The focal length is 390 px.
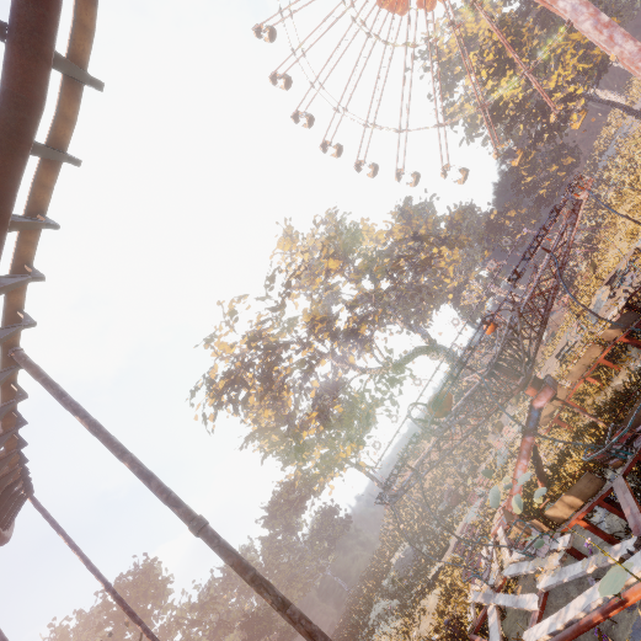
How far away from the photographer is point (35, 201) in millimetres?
5126

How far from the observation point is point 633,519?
602 cm

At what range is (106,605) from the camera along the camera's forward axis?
4959cm

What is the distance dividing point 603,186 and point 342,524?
59483 millimetres

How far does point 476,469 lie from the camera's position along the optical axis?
29049 millimetres

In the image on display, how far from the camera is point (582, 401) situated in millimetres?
13405

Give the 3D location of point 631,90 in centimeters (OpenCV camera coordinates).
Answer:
(5174, -3801, 6890)

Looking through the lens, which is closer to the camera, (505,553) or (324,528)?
(505,553)

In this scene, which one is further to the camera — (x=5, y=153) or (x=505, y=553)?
(x=505, y=553)

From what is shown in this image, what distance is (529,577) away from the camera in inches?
372

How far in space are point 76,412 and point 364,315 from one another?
44227mm

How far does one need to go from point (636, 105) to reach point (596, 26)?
38.2m

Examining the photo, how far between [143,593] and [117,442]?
59.2m

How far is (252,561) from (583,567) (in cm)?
6762

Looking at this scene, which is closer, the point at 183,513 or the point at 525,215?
the point at 183,513

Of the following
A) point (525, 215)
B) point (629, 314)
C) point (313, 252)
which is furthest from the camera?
point (525, 215)

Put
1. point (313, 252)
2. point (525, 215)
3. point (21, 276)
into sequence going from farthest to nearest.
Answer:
point (525, 215) > point (313, 252) > point (21, 276)

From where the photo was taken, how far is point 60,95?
4.88m

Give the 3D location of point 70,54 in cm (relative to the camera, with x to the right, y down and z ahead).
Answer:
(-297, -314, 477)

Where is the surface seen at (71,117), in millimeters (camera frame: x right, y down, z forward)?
(-3174, -2570, 5083)

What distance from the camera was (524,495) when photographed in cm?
1286

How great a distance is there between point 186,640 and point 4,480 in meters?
52.2

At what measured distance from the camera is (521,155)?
40156 mm
